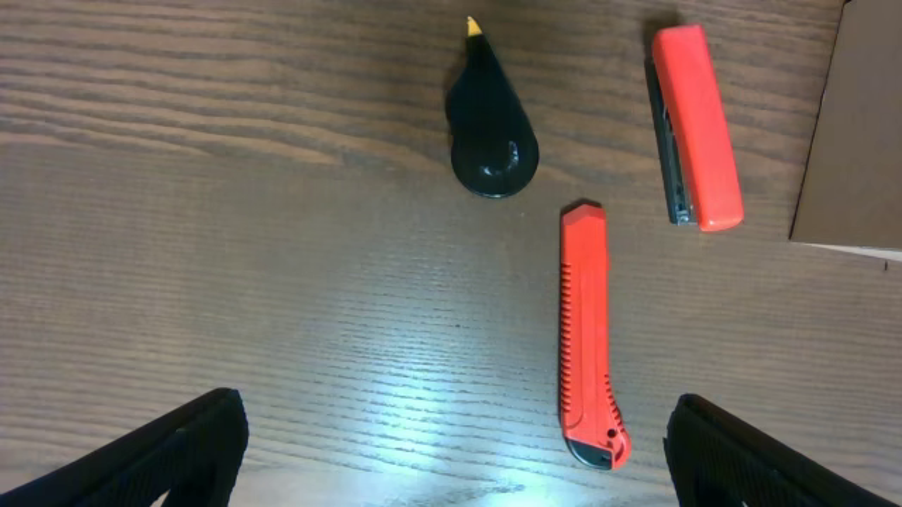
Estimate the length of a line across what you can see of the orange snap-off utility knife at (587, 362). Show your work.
True size ≈ 14.5 cm
Endpoints: (570, 210), (599, 468)
Size in the image = √((599 − 570)² + (468 − 210)²) = 260 px
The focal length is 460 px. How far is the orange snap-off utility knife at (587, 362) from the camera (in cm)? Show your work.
Distance from the camera = focal length × true size / size in the image = 460 × 14.5 / 260 = 25.7 cm
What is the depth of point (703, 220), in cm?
22.2
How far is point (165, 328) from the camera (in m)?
0.27
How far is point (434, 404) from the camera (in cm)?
27.0
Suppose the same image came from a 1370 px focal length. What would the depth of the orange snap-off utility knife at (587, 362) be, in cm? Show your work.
Distance from the camera = focal length × true size / size in the image = 1370 × 14.5 / 260 = 76.4 cm
